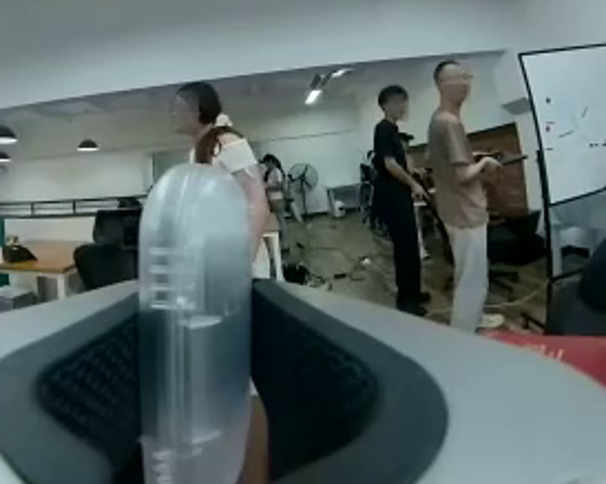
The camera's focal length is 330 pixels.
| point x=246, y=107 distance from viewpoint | 4.77 m |
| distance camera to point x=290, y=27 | 2.59 m |
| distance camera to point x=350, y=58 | 2.73 m |
